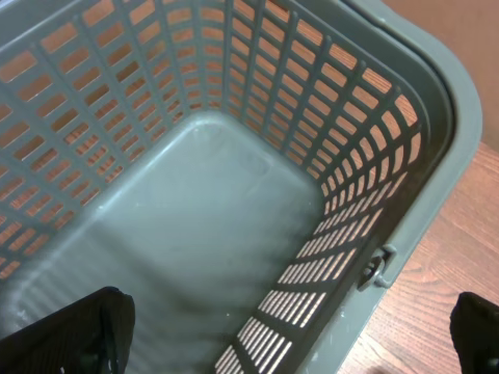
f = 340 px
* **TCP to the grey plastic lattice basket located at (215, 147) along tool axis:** 375 mm
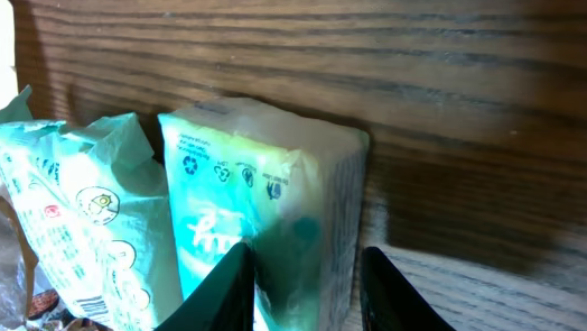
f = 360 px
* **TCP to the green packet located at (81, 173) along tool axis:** 19 mm
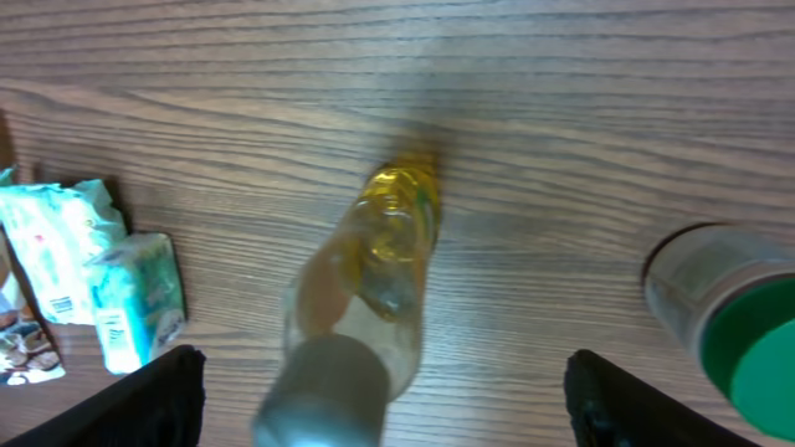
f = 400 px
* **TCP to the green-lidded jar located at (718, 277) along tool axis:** 82 mm
